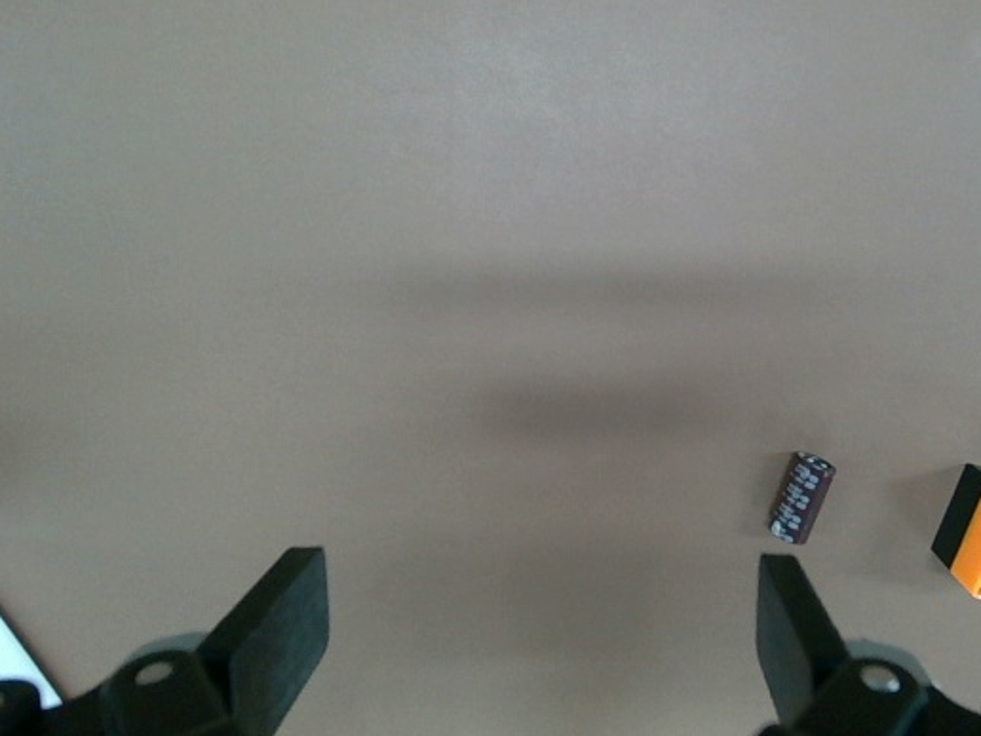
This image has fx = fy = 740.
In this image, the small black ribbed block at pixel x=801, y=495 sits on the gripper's right.
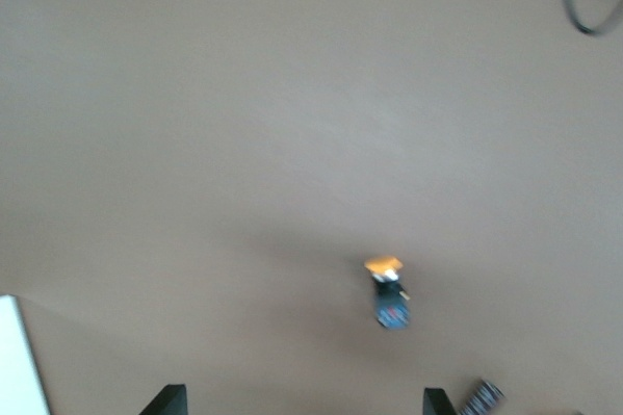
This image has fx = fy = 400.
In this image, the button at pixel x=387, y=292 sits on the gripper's right.
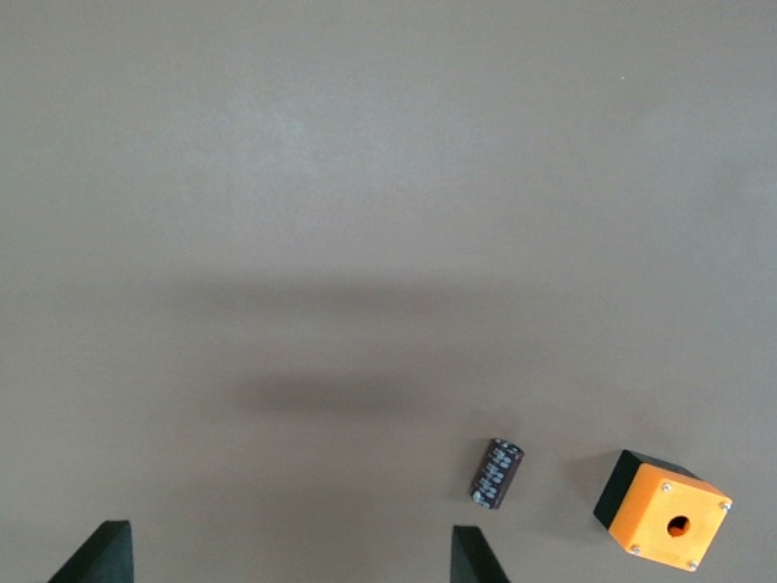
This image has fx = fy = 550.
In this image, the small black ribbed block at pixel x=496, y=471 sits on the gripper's right.
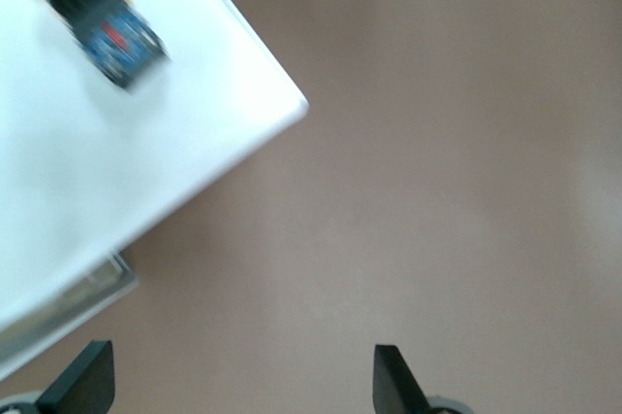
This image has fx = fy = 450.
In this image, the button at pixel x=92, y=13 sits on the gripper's left.
